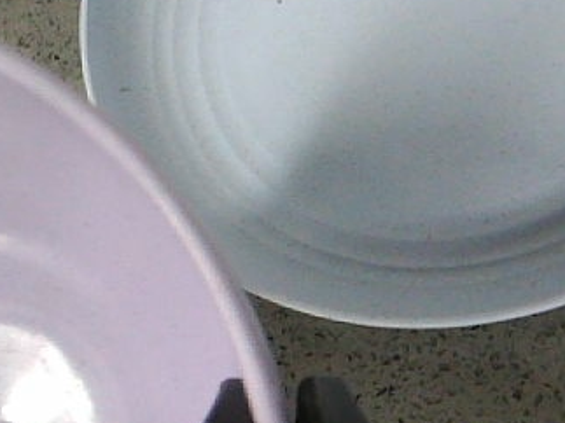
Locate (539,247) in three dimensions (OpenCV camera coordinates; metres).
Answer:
(0.068, 0.009, 0.227)

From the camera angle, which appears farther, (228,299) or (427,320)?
(427,320)

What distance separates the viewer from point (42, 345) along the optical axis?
0.512ft

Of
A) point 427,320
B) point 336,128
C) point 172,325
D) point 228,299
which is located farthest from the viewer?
point 336,128

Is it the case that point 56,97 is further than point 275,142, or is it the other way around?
point 275,142

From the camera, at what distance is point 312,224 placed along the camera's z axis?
0.252 meters

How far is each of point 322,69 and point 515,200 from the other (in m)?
0.073

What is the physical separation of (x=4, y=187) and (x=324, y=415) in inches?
2.76

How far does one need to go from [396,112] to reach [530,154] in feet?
0.136

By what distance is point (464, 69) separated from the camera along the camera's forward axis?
0.255 m

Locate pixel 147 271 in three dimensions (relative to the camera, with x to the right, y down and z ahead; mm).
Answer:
(-21, 10, 137)

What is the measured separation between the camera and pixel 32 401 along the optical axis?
156 millimetres

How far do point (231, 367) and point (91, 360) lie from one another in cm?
3.7

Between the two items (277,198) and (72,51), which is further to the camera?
(72,51)

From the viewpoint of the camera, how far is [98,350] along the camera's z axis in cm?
15.2

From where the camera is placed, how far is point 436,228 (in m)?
0.242

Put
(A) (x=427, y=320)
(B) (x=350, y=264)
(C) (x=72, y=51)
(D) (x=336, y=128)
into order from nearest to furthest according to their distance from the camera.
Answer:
(A) (x=427, y=320) → (B) (x=350, y=264) → (D) (x=336, y=128) → (C) (x=72, y=51)

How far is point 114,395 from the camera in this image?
15.2cm

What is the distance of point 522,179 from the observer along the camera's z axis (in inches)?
9.42

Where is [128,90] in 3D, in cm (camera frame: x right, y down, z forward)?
(-4.8, -3.8, 27.3)

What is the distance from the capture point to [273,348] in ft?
0.826

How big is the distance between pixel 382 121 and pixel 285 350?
2.91 inches
